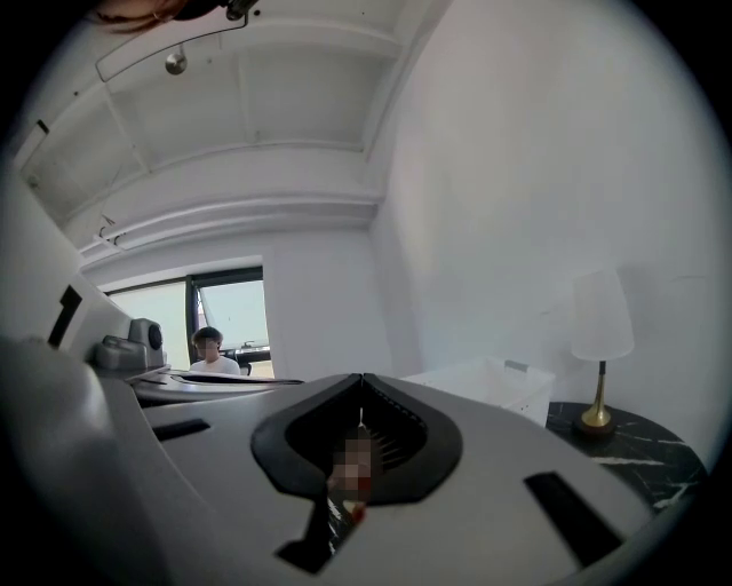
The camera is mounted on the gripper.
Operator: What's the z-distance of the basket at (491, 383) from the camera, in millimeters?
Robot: That's 399 mm.
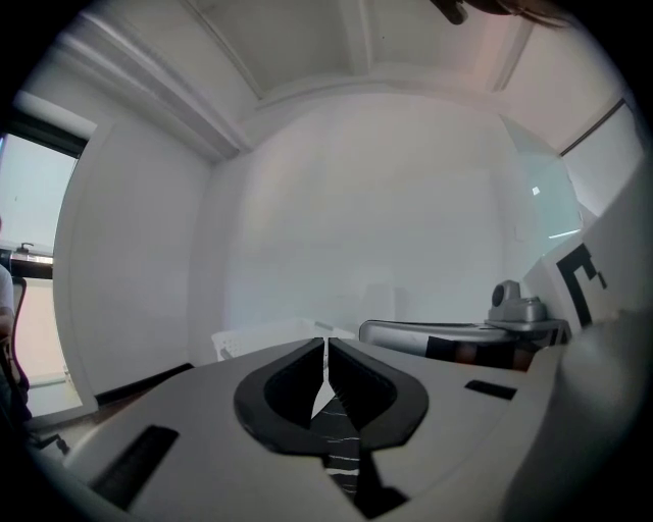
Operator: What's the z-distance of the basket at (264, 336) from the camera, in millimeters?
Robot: That's 452 mm.
